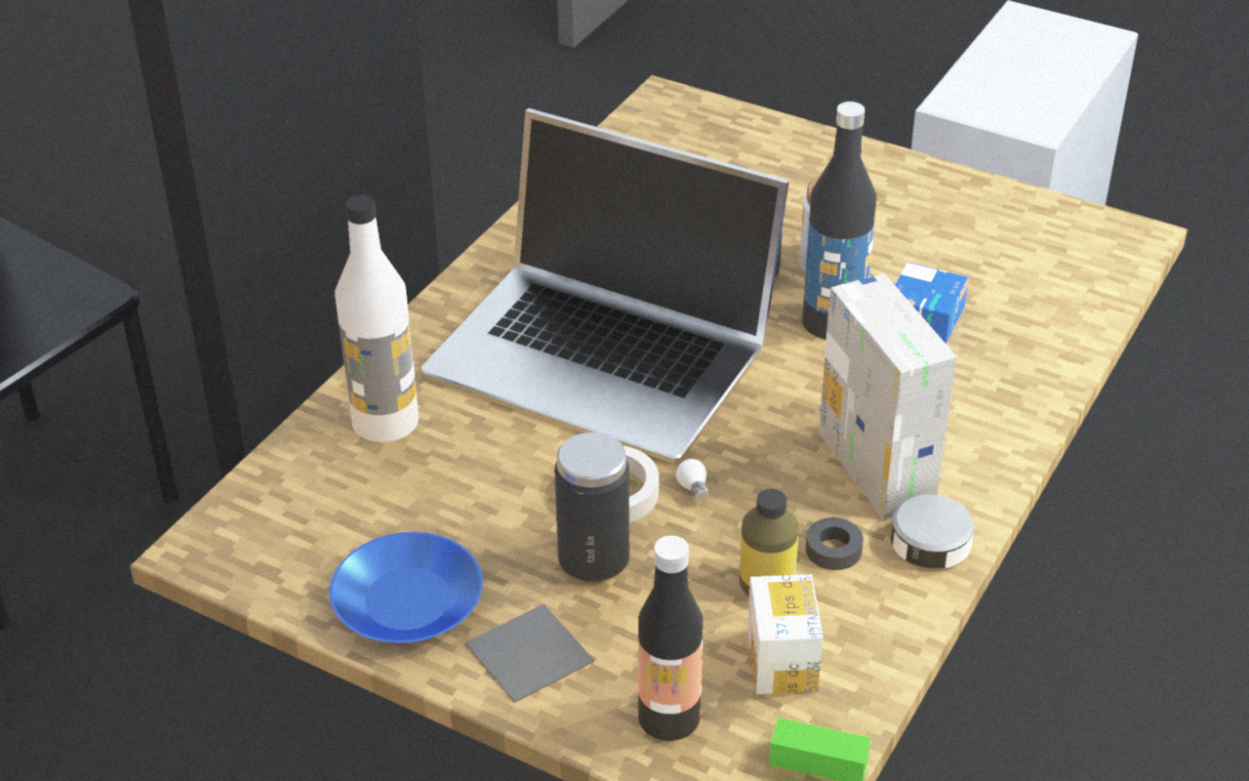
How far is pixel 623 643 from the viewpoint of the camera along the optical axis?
74.80 inches

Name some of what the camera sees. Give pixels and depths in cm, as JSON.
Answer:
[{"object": "bulb", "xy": [693, 478], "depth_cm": 204.7}]

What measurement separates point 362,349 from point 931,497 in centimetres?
63.3

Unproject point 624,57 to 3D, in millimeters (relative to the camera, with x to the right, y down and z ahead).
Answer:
(-1, -811, 4586)

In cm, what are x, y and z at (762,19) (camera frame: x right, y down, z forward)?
(34.6, -93.0, 472.4)

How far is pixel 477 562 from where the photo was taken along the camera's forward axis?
6.417ft

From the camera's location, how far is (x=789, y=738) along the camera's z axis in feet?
5.79

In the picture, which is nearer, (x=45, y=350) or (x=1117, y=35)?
(x=45, y=350)

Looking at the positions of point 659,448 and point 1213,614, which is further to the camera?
point 1213,614

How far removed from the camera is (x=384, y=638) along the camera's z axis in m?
1.88

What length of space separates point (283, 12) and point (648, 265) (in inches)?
37.45

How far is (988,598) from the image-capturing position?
320.7cm

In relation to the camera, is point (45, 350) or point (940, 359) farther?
point (45, 350)

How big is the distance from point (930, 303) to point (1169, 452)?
55.59 inches

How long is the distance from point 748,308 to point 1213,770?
124.2cm

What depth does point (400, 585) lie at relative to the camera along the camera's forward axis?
195.8cm

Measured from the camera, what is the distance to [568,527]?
1920 mm

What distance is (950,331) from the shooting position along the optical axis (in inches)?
89.38
